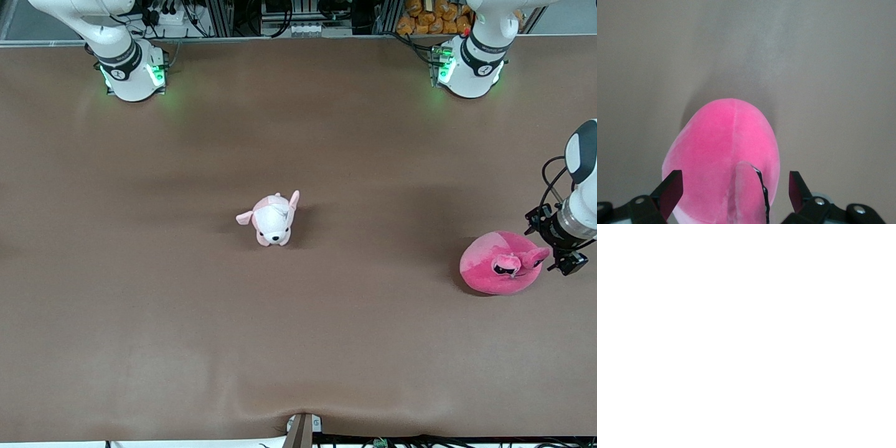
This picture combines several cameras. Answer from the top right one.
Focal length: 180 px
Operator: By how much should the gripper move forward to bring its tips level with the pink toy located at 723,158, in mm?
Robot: 15
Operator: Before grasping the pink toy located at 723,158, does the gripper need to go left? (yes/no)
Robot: Yes.
